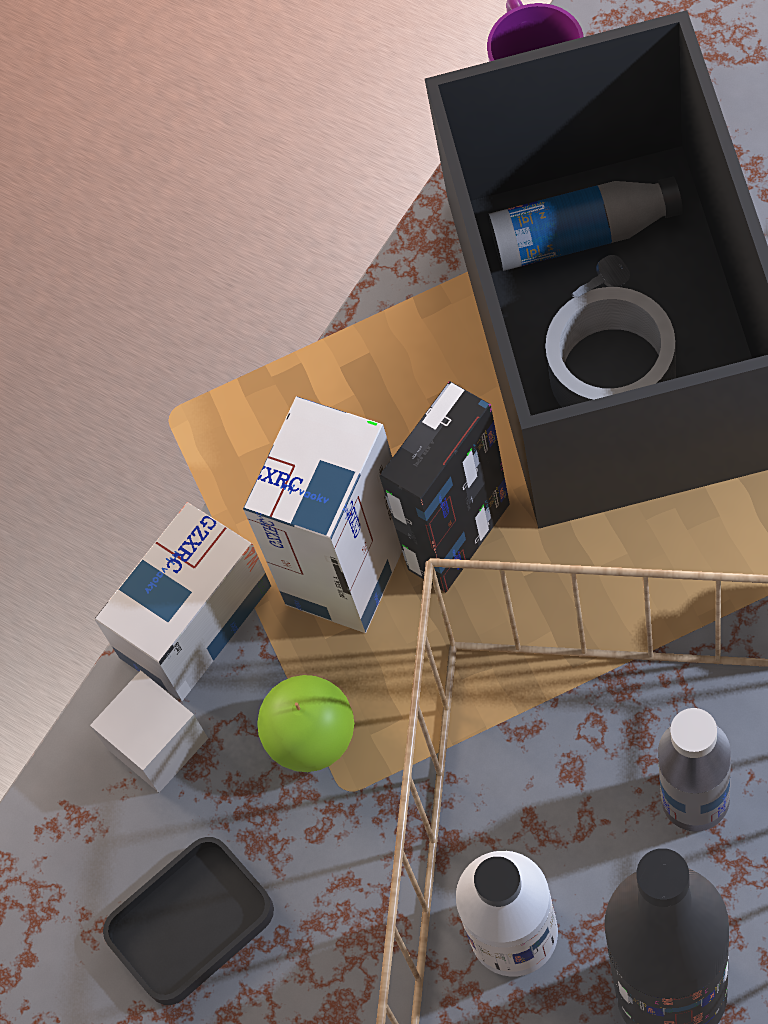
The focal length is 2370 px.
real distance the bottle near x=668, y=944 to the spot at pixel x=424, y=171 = 175 centimeters
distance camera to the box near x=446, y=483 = 164 centimeters
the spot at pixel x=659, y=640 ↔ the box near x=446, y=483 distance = 21 centimeters
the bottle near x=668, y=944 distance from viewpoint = 141 centimeters
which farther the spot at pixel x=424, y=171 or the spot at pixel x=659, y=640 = The spot at pixel x=424, y=171
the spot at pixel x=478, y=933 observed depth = 156 centimeters
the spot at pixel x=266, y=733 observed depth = 168 centimeters
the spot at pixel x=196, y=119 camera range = 310 centimeters
